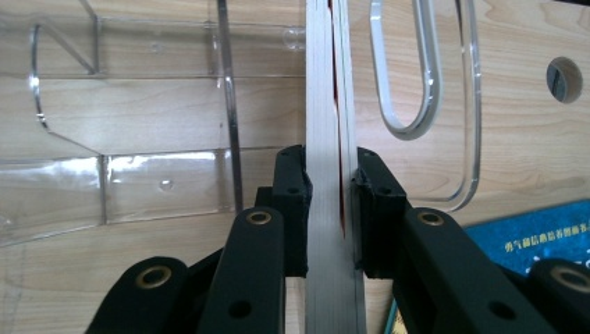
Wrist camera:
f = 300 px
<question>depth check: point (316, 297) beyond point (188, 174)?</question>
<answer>No</answer>
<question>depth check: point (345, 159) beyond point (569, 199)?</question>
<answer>No</answer>
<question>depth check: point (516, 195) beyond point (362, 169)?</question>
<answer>Yes</answer>
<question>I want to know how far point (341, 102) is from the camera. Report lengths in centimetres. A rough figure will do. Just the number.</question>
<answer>11</answer>
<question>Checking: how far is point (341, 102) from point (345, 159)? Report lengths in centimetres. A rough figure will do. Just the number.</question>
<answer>2</answer>
